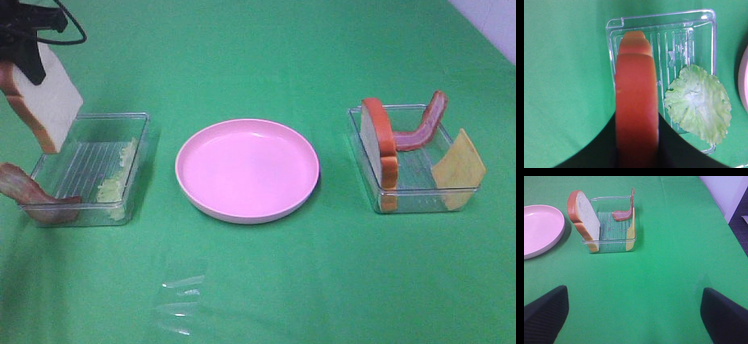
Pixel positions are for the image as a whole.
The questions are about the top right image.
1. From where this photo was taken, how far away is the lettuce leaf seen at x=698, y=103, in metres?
0.287 metres
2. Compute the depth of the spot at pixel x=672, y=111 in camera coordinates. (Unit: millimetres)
295 millimetres
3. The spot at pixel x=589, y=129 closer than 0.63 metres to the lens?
yes
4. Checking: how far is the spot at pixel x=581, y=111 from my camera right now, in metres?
0.284 metres
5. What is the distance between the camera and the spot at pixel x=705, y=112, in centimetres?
28.2 centimetres
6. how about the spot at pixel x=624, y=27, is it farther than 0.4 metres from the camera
no
